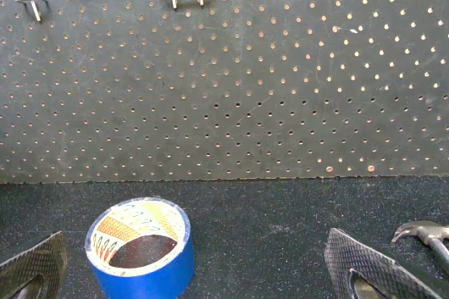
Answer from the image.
compared to the hammer at pixel column 429, row 230, the tape roll at pixel column 139, row 243 is more to the left in this shot.
The vertical direction in the image that takes the gripper toward the tape roll at pixel column 139, row 243 is down.
